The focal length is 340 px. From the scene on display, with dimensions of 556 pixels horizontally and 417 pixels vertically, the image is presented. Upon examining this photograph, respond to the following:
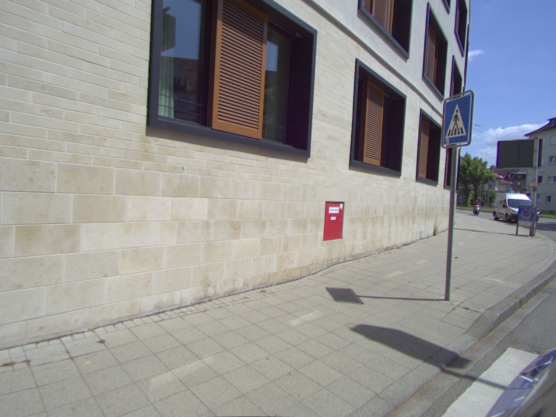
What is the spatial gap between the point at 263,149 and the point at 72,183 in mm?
2664

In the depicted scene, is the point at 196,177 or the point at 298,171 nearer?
the point at 196,177

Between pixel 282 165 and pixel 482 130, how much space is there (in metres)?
2.68

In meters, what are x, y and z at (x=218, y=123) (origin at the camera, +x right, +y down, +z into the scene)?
(-0.79, -1.10, 4.56)

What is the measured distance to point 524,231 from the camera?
55.0 ft

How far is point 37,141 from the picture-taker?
2.83m

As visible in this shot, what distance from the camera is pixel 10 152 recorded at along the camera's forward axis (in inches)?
106

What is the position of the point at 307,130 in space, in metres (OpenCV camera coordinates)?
(0.49, -1.26, 5.82)

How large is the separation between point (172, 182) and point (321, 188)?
3096mm

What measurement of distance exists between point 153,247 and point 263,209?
1874 mm

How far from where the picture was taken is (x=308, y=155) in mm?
5791

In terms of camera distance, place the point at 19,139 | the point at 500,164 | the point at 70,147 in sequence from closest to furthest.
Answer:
the point at 19,139
the point at 70,147
the point at 500,164

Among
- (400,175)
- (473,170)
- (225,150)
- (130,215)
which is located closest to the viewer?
(130,215)

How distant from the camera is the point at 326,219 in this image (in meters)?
6.46

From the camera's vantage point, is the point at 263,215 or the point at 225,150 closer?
the point at 225,150

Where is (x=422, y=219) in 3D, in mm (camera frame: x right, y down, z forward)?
(4503, 323, 11237)

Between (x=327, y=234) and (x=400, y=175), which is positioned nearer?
(x=327, y=234)

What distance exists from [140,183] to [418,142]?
9.11 metres

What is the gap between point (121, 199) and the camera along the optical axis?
3.45 metres

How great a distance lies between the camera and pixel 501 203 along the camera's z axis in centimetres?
3012

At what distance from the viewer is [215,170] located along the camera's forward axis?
439 centimetres

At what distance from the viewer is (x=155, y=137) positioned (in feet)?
12.1

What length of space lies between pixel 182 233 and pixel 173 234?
124 mm
